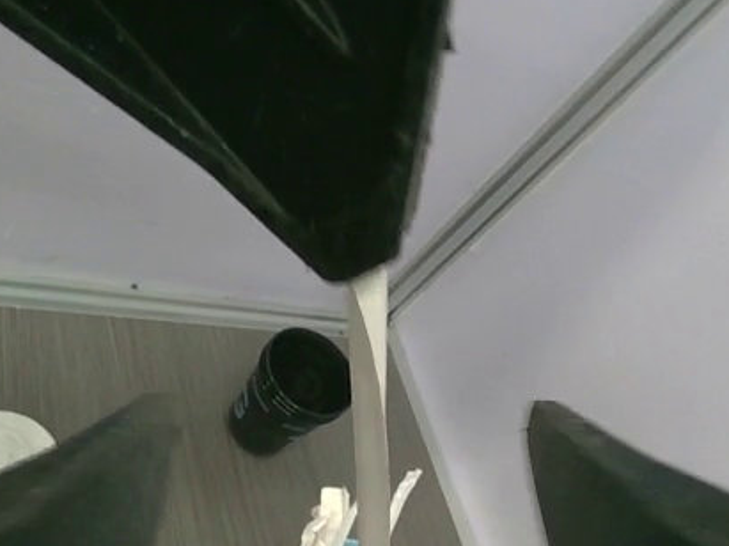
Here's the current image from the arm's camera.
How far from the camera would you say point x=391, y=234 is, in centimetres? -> 10.0 cm.
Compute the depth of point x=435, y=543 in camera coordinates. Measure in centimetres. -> 68.8 cm.
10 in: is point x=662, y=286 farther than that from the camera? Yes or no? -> Yes.
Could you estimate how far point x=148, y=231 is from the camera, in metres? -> 0.666 m.
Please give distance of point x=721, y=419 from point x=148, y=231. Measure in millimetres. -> 537 mm.
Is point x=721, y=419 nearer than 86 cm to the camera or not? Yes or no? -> Yes.
